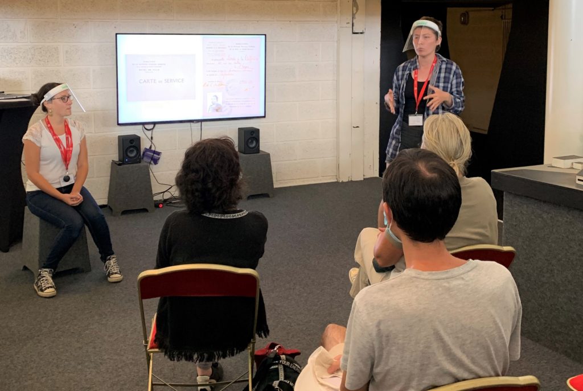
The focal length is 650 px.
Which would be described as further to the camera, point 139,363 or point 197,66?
point 197,66

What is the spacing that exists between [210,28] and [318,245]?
242 cm

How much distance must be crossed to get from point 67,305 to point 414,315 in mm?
2770

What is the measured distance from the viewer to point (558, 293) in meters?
2.91

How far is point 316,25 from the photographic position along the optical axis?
6320 millimetres

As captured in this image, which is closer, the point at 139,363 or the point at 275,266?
the point at 139,363

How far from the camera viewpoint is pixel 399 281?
1341 millimetres

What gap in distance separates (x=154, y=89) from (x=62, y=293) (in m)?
2.37

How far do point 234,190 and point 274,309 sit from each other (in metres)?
1.35

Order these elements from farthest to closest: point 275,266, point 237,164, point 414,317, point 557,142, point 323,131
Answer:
point 323,131, point 275,266, point 557,142, point 237,164, point 414,317

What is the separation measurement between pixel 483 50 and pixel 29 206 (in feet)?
20.2

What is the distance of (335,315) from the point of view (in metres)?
3.44

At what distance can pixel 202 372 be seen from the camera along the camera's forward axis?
265 centimetres

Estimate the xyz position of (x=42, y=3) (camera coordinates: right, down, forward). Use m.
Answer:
(-2.01, -1.56, 5.25)

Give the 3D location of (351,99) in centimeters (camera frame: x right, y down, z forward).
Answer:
(61, -97, 655)

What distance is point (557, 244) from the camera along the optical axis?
2.88m

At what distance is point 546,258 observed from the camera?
294 cm

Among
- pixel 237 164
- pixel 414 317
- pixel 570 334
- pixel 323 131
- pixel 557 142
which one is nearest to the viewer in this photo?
pixel 414 317

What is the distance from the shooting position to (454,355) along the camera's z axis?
1356 millimetres

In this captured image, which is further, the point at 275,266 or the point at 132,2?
the point at 132,2

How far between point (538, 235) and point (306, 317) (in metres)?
1.23

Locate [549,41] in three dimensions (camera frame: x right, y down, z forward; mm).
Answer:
(1341, -800, 3377)

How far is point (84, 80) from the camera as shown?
551 cm
